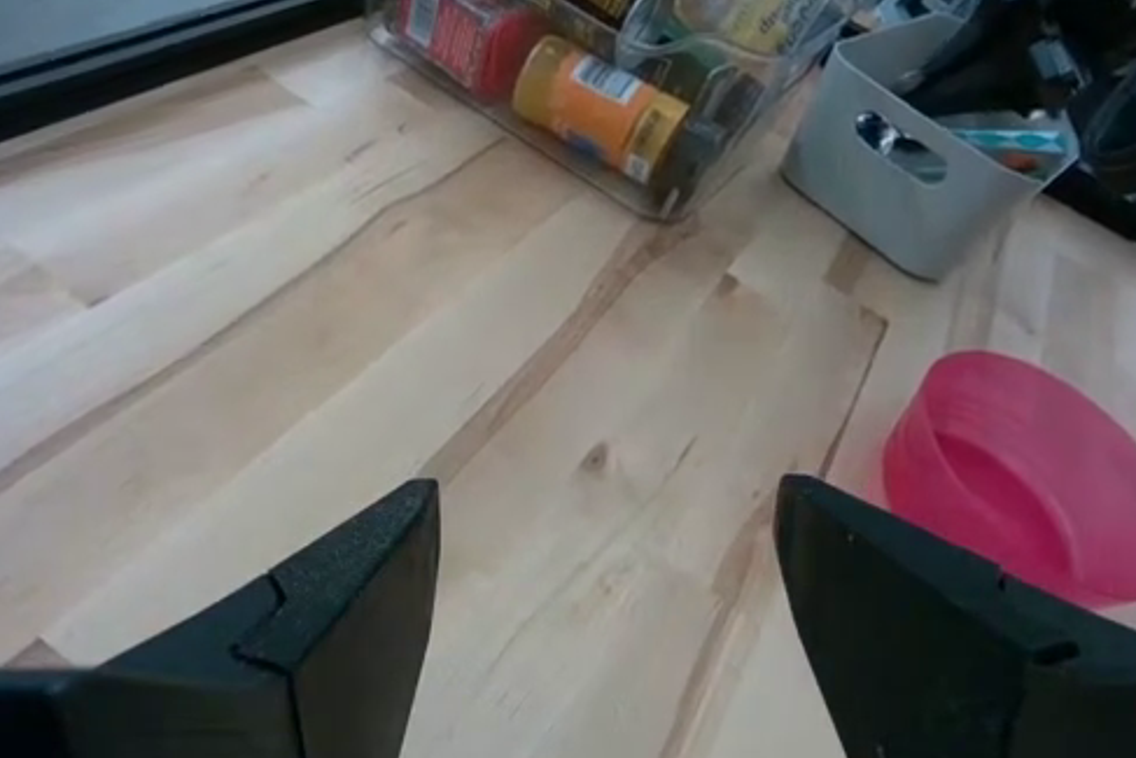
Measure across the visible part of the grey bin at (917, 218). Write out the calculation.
Actual size ~ 12.9 cm
Edge pixels: (831, 59), (997, 222)
Size in pixels = sqrt((997 - 831)**2 + (222 - 59)**2) = 233 px
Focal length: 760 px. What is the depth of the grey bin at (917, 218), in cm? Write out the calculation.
Depth = focal length * actual size / size in pixels = 760 * 12.9 / 233 = 42.1 cm
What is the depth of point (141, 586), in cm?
22.0
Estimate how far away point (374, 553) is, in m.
0.080
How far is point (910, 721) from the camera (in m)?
0.075
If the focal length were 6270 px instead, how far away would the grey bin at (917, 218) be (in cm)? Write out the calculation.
Depth = focal length * actual size / size in pixels = 6270 * 12.9 / 233 = 347.1 cm
